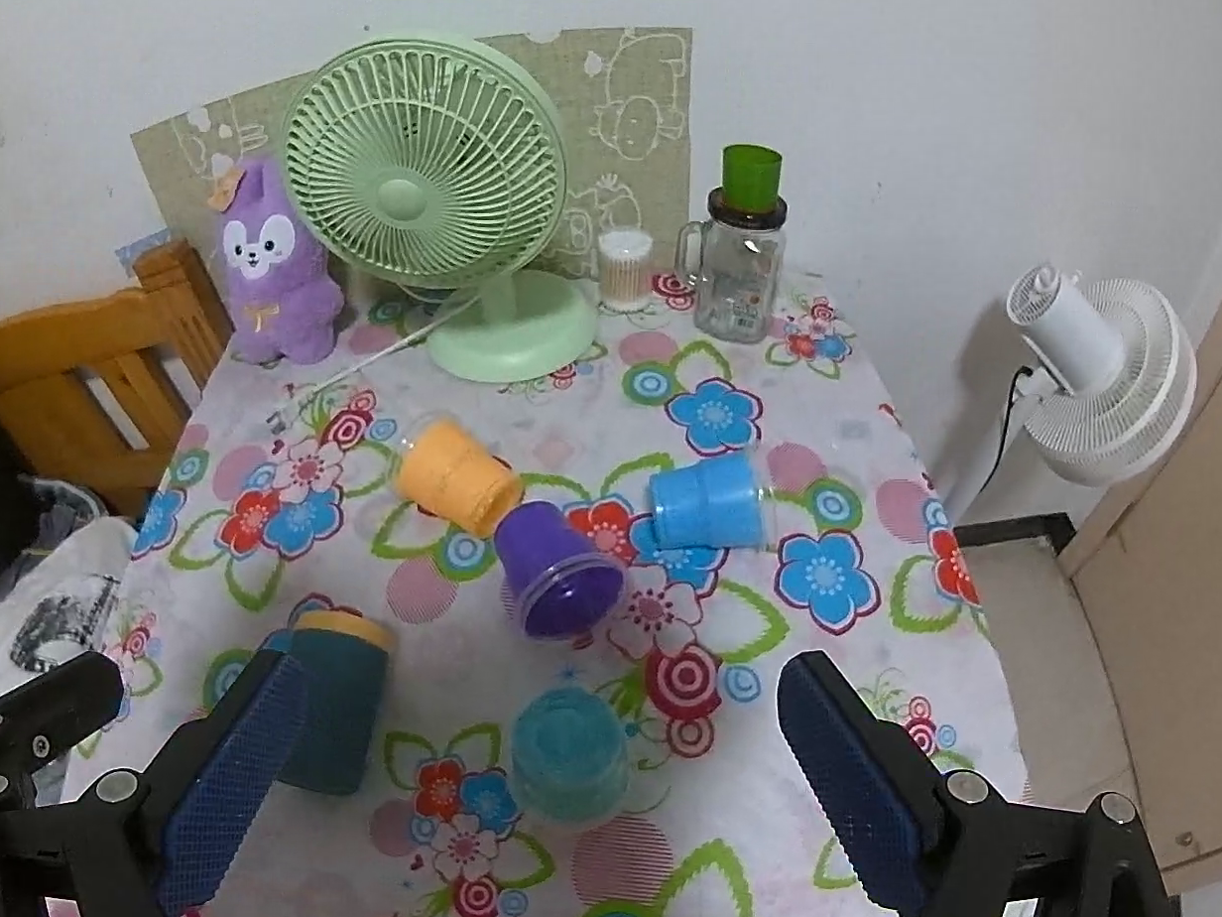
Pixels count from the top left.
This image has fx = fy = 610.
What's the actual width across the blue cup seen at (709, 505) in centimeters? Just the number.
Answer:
7.3
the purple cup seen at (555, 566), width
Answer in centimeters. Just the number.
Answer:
6.3
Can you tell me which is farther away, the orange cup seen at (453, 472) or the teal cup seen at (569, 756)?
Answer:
orange cup
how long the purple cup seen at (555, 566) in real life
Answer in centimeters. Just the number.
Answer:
9.5
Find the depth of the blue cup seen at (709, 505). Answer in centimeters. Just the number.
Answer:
38.7
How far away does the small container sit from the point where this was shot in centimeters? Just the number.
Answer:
57.3
